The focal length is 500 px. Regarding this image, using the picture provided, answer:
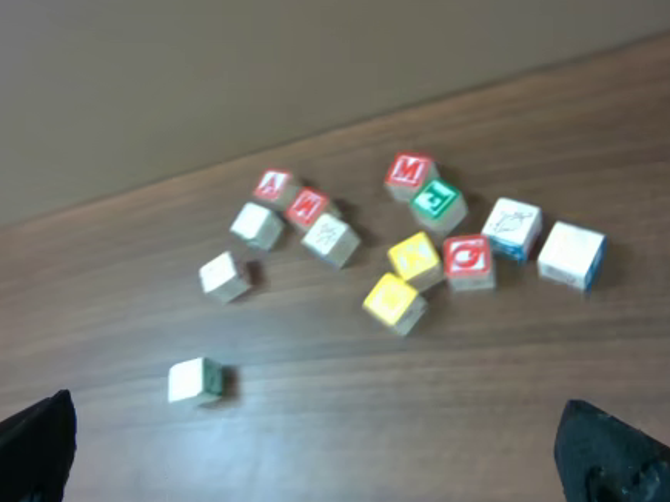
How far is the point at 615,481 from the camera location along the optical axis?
7.9 centimetres

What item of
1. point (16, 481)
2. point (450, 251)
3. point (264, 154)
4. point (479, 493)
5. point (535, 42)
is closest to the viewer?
point (16, 481)

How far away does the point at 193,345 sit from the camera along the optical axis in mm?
458

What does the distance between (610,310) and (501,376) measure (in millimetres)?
82

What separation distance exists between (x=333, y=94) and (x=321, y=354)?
9.24 inches

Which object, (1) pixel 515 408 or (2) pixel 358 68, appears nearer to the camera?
(1) pixel 515 408

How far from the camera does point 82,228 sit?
1.989 feet

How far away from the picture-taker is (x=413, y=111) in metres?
0.468

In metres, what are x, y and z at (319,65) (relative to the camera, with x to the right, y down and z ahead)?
(-0.014, -0.161, 0.428)

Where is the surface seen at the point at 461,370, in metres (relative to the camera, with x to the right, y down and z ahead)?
(0.087, 0.083, 0.353)

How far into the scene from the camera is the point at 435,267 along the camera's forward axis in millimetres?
365

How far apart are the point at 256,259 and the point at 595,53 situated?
0.341 metres

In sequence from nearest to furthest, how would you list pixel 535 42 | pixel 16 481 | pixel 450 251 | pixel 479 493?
pixel 16 481 → pixel 479 493 → pixel 450 251 → pixel 535 42

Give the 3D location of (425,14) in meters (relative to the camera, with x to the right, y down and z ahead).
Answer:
(0.070, -0.182, 0.383)

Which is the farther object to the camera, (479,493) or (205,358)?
(205,358)

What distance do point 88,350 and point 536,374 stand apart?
16.93 inches

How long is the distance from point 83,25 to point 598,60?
0.418 m

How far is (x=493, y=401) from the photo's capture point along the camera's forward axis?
1.104 feet

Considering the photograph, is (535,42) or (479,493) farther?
(535,42)

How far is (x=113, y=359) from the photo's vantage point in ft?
1.615

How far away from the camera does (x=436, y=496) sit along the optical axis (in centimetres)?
32.7

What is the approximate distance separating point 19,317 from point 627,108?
2.178 feet

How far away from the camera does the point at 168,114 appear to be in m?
0.480
